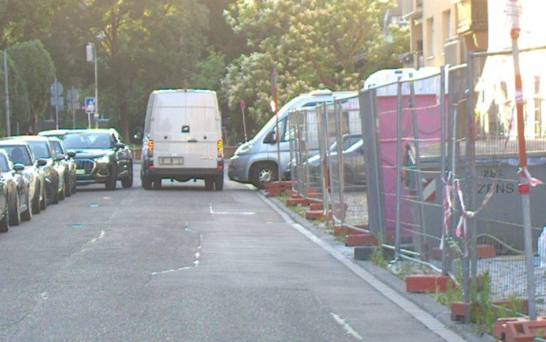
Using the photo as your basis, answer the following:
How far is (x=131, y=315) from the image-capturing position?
18.8 metres

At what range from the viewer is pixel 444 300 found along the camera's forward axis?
20520 millimetres

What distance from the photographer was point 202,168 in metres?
60.4

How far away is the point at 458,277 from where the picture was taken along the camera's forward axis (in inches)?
830

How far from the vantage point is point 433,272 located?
24635mm

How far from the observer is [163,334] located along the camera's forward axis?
17149 millimetres

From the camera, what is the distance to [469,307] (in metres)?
19.2

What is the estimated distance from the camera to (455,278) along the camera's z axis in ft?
69.2

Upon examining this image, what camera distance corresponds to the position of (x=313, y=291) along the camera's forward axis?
860 inches
